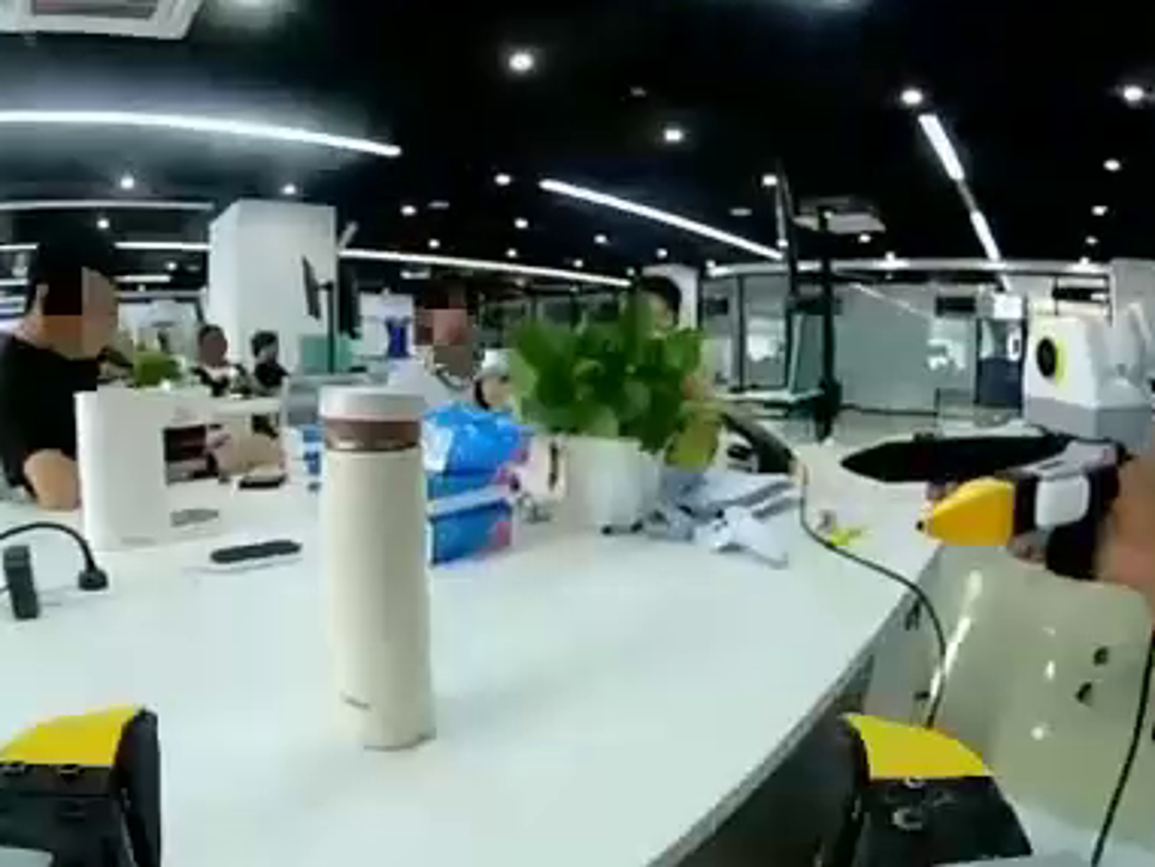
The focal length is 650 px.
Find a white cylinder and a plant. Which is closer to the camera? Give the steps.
White cylinder: at (371, 474), depth ≈ 34.7 cm
Plant: at (604, 377), depth ≈ 83.9 cm
Depths: 34.7 < 83.9
Closer to the camera: white cylinder
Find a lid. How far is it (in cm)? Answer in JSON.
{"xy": [350, 401], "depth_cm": 34.5}
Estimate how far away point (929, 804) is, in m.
0.070
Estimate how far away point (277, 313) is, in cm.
585.7
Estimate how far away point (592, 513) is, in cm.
91.0
